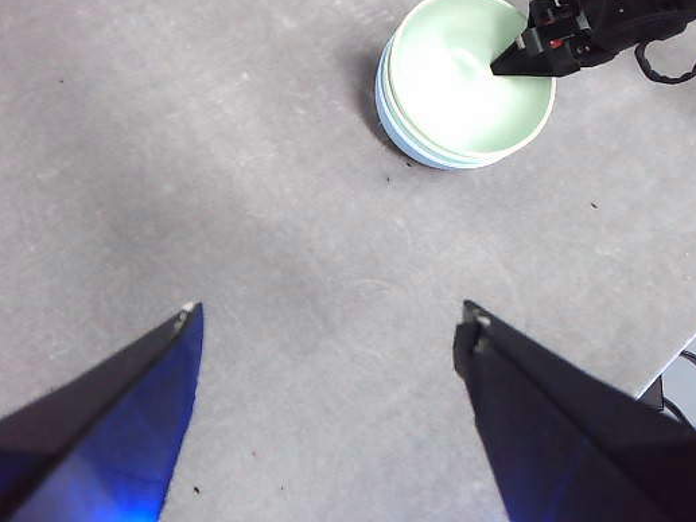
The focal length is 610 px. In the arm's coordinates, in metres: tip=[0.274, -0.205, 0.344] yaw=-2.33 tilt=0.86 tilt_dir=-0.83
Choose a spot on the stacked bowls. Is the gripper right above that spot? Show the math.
Stacked bowls: at (463, 78)
Going straight down, the gripper lands at: (293, 467)
Gap right in the image ≈ 0.140 m
Gap up in the image ≈ 0.312 m
Image right, in the arm's axes = (cos(yaw), sin(yaw)) = (cos(-2.33), sin(-2.33)) = (-0.688, -0.725)
Image up, in the arm's axes = (-sin(yaw), cos(yaw)) = (0.725, -0.688)
Move = gap right · image right + gap up · image up = 0.140 · (-0.688, -0.725) + 0.312 · (0.725, -0.688) = (0.130, -0.316) m
New position = tip + move = (0.274, -0.205) + (0.130, -0.316) = (0.404, -0.521) m
Distance to move = √(0.130² + (-0.316)²) = 0.342 m
Lined up (within 0.02 m)? 0.342 ≥ 0.02, so no
